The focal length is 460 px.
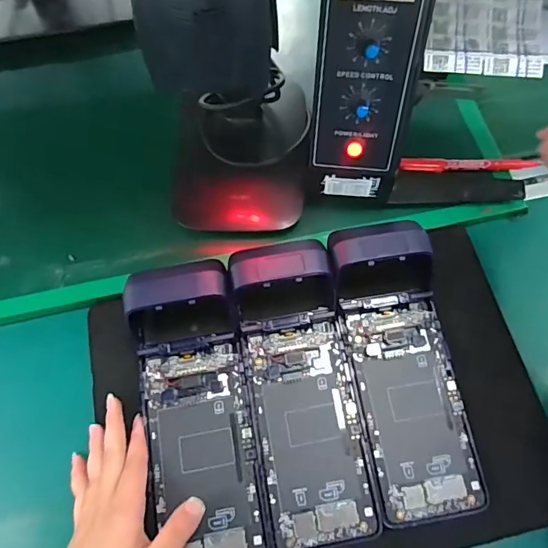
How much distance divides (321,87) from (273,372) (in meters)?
0.216

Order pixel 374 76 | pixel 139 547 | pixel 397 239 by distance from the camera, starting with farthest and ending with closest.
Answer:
pixel 397 239 → pixel 374 76 → pixel 139 547

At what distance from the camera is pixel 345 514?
12.84 inches

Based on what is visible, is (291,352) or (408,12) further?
(291,352)

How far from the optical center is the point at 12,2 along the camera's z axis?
55.8cm

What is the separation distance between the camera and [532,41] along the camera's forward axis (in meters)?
0.314

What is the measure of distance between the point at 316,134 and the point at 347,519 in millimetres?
284

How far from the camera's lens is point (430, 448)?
340mm

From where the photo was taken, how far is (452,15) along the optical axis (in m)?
0.318

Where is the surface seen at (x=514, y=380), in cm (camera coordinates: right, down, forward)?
(19.6, 8.6, 36.9)

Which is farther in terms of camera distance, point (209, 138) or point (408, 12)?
point (209, 138)

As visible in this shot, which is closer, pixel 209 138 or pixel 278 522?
pixel 278 522

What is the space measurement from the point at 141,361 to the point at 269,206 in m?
0.172

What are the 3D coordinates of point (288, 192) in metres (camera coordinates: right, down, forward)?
(0.014, -0.074, 0.421)

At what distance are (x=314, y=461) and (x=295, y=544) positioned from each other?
56 millimetres

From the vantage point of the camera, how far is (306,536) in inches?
12.65

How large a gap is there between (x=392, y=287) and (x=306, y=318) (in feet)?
0.253

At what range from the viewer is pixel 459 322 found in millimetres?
383

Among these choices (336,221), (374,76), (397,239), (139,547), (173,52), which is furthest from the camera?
(336,221)

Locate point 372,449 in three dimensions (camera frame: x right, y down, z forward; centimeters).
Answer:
(7.3, 13.1, 34.2)

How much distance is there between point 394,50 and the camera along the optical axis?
0.311 metres

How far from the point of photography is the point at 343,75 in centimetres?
32.5

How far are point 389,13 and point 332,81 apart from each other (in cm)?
5.5
